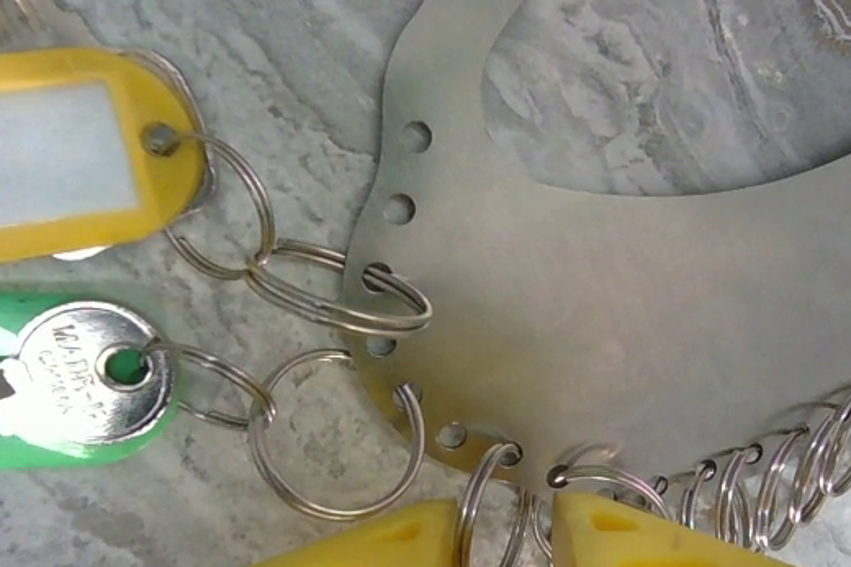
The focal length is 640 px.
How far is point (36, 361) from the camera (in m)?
0.078
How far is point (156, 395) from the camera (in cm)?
8.3
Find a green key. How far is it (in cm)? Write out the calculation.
Location: (71, 385)
Opposite edges: (75, 300), (75, 464)
Size in the image = 464 - 300 = 164 px
Real size ≈ 2.1 cm
Distance from the camera = focal length · real size / size in the image = 640 · 2.1 / 164 = 8.2 cm
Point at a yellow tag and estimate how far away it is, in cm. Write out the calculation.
Location: (67, 181)
Opposite edges: (90, 49), (90, 246)
Size in the image = 246 - 49 = 197 px
Real size ≈ 2.2 cm
Distance from the camera = focal length · real size / size in the image = 640 · 2.2 / 197 = 7.1 cm
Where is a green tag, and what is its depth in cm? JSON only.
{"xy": [2, 315], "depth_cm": 7.5}
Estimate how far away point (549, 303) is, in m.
0.098
